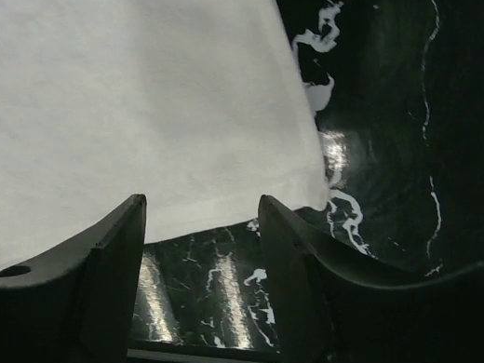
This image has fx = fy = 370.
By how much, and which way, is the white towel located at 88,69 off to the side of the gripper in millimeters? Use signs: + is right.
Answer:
-67
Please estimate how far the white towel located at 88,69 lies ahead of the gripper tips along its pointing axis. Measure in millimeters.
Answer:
98
